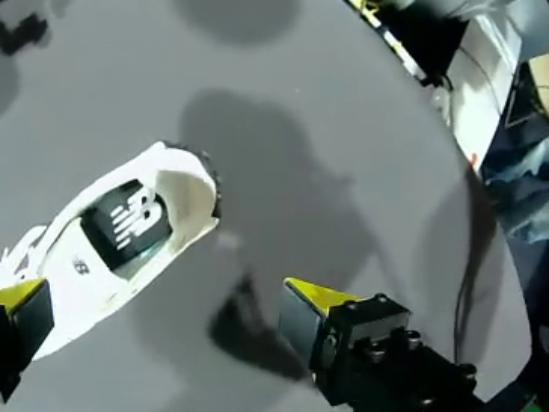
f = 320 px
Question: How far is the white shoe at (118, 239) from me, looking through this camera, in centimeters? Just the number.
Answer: 25

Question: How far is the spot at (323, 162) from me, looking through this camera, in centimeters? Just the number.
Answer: 31

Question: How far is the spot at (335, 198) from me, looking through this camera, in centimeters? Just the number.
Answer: 32

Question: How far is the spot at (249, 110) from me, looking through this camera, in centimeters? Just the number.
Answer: 29

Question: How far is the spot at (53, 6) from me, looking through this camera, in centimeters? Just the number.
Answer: 23

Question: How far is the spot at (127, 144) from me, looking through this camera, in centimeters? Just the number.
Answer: 27

